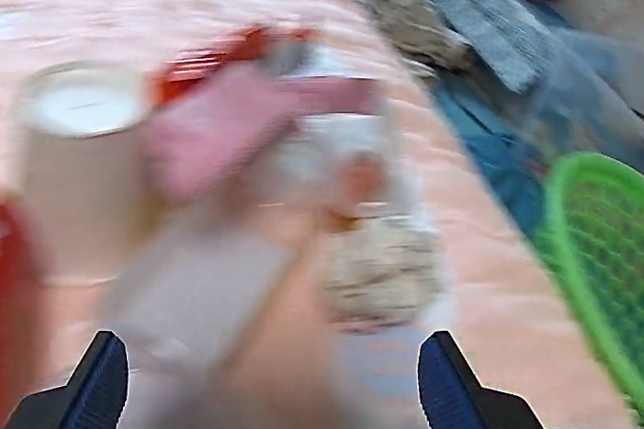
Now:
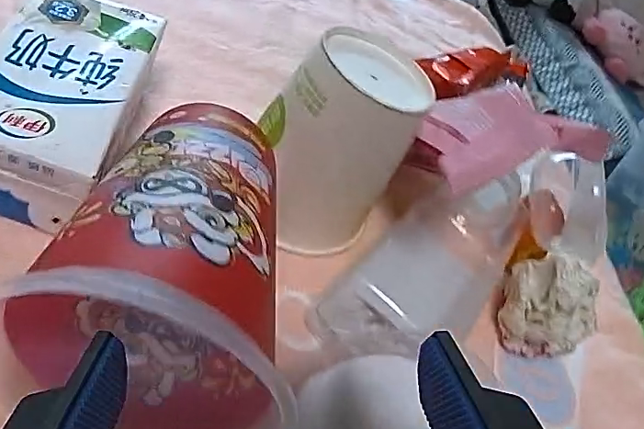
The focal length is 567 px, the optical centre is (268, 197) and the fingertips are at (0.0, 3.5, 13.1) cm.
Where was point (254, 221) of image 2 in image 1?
out of view
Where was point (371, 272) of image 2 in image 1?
[154, 286]
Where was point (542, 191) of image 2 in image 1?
[347, 156]
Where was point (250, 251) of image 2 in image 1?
out of view
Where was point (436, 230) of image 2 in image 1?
[243, 222]
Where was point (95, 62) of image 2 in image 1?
out of view
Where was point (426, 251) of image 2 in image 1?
[224, 248]
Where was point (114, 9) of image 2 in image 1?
out of view
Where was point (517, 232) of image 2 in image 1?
[328, 204]
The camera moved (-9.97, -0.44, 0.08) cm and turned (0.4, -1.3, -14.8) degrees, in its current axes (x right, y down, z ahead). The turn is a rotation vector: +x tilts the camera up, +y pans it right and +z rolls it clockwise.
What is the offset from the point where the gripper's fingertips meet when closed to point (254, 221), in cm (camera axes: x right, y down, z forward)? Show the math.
Match in image 1: out of view, so can't triangulate
Estimated depth ~ 16.7 cm
Right of the camera = (x - centre x) * depth / focal length = (254 - 268) * 16.7 / 567 = -0.4 cm
Down from the camera = (y - centre y) * depth / focal length = (221 - 197) * 16.7 / 567 = 0.7 cm
From the fingertips = (right, down, depth) - fingertips = (-0.4, 0.7, 16.7) - (0.0, 3.5, 13.1) = (-0.4, -2.8, 3.6) cm
Between the fingers? no
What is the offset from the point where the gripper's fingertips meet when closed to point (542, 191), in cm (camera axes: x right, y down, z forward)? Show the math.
Match in image 1: (347, 156)
Lens distortion: too large to triangulate
Estimated depth ~ 25.6 cm
Right of the camera ~ 13.5 cm
Down from the camera ~ -0.3 cm
From the fingertips = (right, down, depth) - fingertips = (13.5, -0.3, 25.6) - (0.0, 3.5, 13.1) = (13.5, -3.8, 12.5) cm
Between the fingers? no
